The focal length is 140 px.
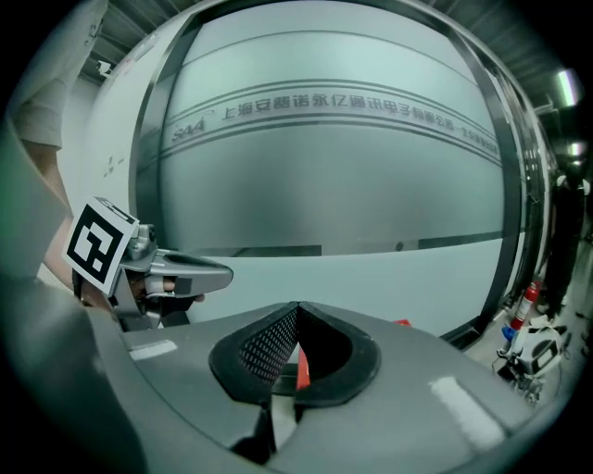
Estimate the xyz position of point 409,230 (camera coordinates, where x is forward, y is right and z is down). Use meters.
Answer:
(0.441, 0.410, -0.013)

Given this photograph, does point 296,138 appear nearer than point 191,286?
No

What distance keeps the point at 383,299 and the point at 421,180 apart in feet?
1.62

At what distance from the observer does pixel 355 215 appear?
0.44 metres

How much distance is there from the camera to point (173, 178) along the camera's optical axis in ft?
1.48

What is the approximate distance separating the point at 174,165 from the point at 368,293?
0.95 m

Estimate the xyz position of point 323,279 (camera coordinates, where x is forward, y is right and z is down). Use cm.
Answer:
(49.1, 9.2, 16.6)

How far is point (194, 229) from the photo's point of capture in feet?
1.59

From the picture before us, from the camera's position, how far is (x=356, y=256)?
18.51 inches

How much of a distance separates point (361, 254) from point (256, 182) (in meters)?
0.44

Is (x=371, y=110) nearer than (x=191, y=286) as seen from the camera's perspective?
No

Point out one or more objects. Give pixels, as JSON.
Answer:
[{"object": "frosted glass wall", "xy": [351, 185]}]

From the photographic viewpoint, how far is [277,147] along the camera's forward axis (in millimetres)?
414

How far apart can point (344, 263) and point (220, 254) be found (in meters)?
0.47

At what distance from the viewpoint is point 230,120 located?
399 millimetres

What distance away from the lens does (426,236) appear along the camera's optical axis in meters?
0.44

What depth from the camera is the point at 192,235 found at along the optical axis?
0.49 m
